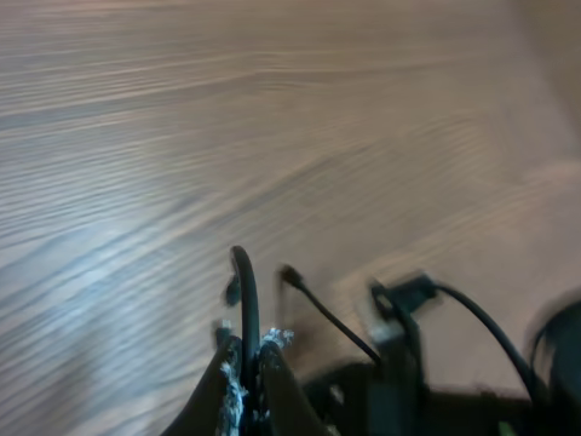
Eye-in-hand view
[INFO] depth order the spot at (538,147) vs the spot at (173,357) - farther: the spot at (538,147)
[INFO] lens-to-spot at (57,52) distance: 11 inches
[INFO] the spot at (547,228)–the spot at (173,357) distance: 24 inches
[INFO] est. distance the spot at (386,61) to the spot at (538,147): 14 inches
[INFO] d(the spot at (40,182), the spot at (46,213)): 1 inch
